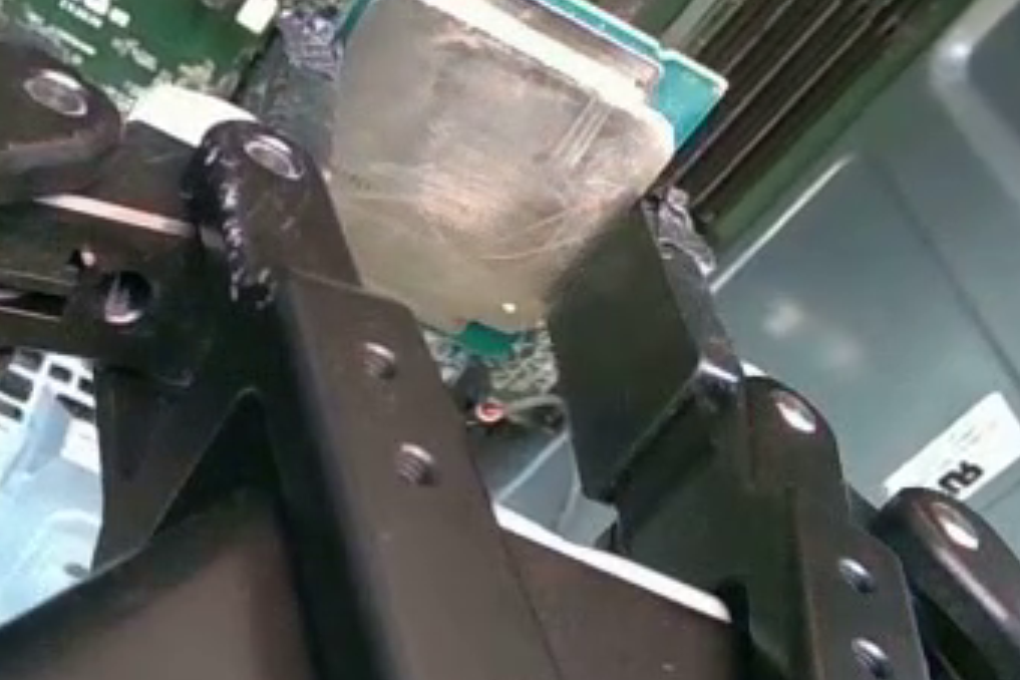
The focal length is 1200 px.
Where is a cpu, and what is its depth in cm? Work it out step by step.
Location: (485, 142)
Edge pixels: (337, 68), (605, 218)
Size in the image = √((605 - 337)² + (218 - 68)²) = 307 px
Real size ≈ 3.9 cm
Depth = focal length · real size / size in the image = 1200 · 3.9 / 307 = 15.2 cm
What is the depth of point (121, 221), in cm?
10.2
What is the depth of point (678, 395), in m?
0.124
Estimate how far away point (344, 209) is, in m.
0.150
